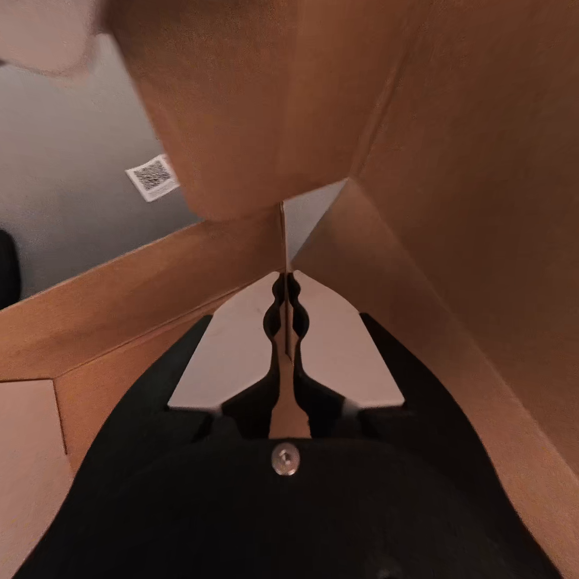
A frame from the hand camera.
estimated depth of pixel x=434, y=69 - 2.9 inches
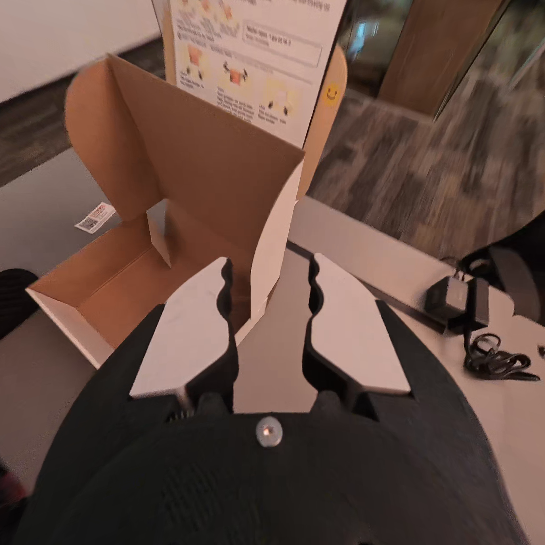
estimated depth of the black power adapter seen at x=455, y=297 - 17.6 inches
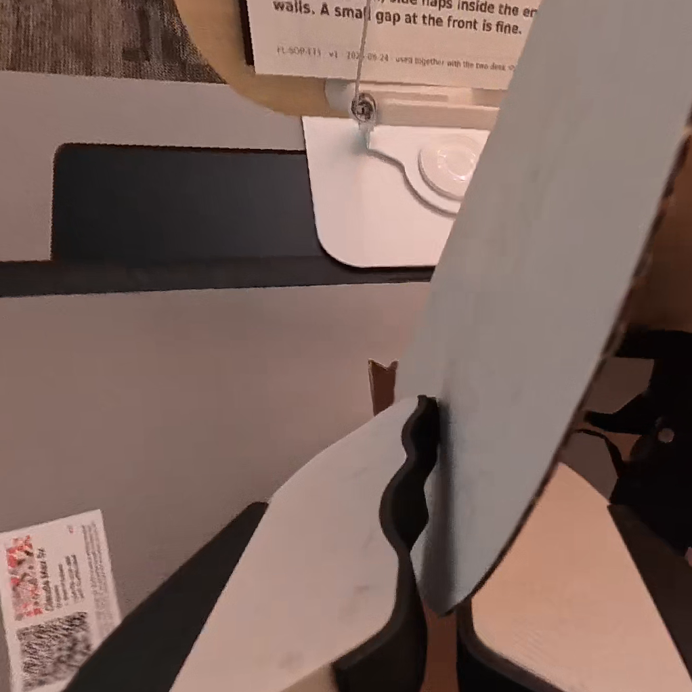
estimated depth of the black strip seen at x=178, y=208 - 16.9 inches
